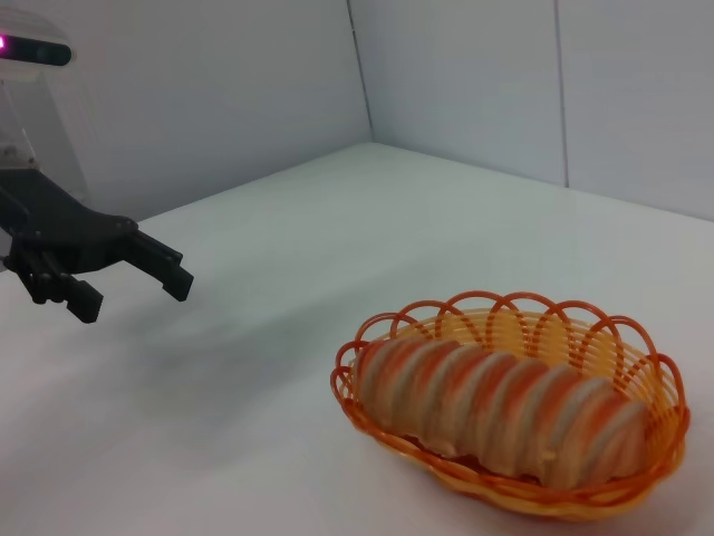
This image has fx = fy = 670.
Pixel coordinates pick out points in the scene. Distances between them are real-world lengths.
dist the spot at [555, 338] to the spot at [369, 297]:
0.201 meters.
the spot at [300, 279] depth:
0.605 meters.
the spot at [263, 453] depth:
0.395 meters.
larger camera distance the spot at [233, 61] or the spot at [264, 480]:
The spot at [233, 61].
the spot at [9, 485] camera range:
0.417 meters.
the spot at [369, 297] z distance from camera:
0.545 meters.
